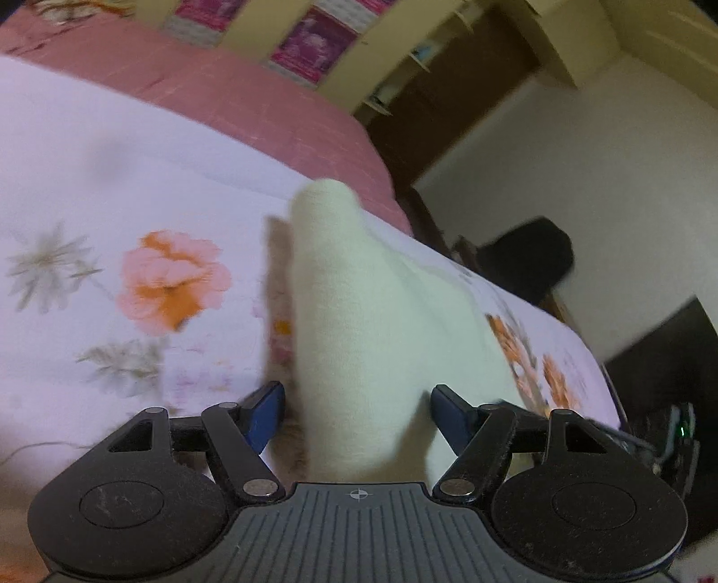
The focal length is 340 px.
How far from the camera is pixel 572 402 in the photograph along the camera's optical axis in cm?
44.5

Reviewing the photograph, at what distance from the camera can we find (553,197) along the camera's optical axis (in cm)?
216.8

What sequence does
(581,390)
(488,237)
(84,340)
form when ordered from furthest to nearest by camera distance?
(488,237)
(581,390)
(84,340)

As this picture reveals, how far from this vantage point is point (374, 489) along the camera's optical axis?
64mm

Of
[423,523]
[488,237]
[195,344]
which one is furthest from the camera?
[488,237]

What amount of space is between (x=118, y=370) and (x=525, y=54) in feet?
11.522

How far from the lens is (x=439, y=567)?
0.045 metres

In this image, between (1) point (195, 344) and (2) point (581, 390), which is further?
(2) point (581, 390)

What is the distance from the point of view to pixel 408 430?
132mm

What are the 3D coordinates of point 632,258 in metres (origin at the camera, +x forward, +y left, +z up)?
(1.613, -1.779, 0.337)

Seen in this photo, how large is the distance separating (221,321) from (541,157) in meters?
2.949

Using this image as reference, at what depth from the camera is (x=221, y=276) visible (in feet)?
0.519

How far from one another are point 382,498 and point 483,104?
342.6 centimetres

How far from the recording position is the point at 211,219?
17.3cm

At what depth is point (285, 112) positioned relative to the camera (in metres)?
1.060

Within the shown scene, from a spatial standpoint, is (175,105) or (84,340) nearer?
(84,340)

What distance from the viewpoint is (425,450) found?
13.3 cm

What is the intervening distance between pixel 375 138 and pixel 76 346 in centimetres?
313.8

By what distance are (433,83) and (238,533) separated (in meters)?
3.155

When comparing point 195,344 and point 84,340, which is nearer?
point 84,340

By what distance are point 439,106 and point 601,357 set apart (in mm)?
2453

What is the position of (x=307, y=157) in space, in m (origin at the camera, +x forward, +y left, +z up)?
(0.940, 0.154, 0.463)

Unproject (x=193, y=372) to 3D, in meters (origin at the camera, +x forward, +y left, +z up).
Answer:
(0.123, 0.067, -0.025)
